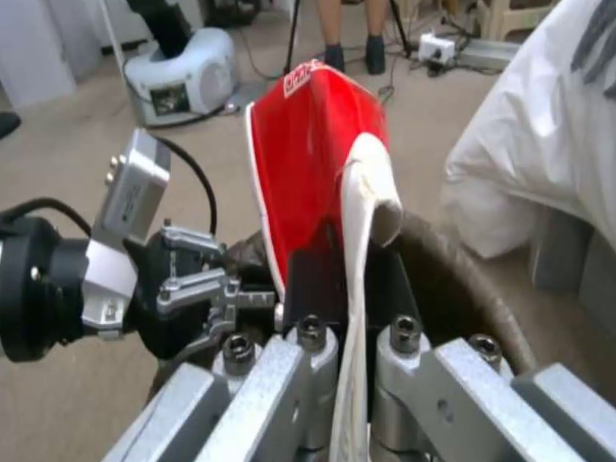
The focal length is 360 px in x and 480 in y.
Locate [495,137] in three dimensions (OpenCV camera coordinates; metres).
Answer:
(0.388, -0.144, 0.735)

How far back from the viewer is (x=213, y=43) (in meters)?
1.527

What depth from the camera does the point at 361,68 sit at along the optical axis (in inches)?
70.49

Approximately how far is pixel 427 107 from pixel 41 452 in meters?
1.513

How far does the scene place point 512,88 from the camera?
2.285 feet

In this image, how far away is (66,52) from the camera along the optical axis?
229.7 centimetres

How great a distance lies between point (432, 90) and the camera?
1.575 meters

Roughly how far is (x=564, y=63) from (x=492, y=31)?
43.68 inches

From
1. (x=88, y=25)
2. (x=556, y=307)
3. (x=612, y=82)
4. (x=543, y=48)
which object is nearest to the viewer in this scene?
(x=612, y=82)

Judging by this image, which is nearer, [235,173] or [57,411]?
[57,411]

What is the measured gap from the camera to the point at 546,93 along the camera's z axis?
65.6cm

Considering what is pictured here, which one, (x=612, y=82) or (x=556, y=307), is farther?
(x=556, y=307)

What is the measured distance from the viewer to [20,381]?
92.4cm

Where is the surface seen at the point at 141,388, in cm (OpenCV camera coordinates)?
(-39.9, 28.4, 83.9)

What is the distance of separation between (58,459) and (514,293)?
3.506 feet

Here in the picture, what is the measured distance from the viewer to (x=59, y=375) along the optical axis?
91.2 cm

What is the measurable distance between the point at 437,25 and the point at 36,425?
6.855 ft

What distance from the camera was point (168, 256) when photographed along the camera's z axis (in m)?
0.294

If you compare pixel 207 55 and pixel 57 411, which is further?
pixel 207 55

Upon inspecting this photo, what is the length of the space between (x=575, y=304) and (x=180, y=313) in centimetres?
84.7

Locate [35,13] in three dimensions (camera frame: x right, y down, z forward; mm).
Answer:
(-1624, -972, 2110)

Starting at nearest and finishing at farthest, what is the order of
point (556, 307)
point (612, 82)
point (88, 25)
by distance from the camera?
point (612, 82)
point (556, 307)
point (88, 25)

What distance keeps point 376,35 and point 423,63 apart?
0.824 feet
